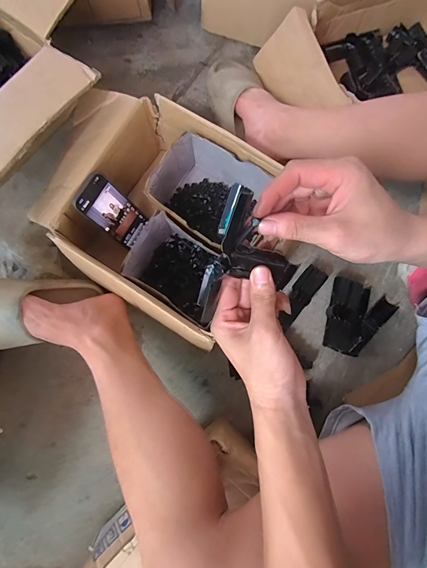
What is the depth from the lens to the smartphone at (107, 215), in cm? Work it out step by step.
Edges: (81, 188), (139, 233)
Actual size across the line of sight ≈ 12.7 cm
Size in the image = √((139 - 81)² + (233 - 188)²) = 73 px
Focal length ≈ 310 px
Depth = focal length · actual size / size in the image = 310 · 12.7 / 73 = 53.9 cm
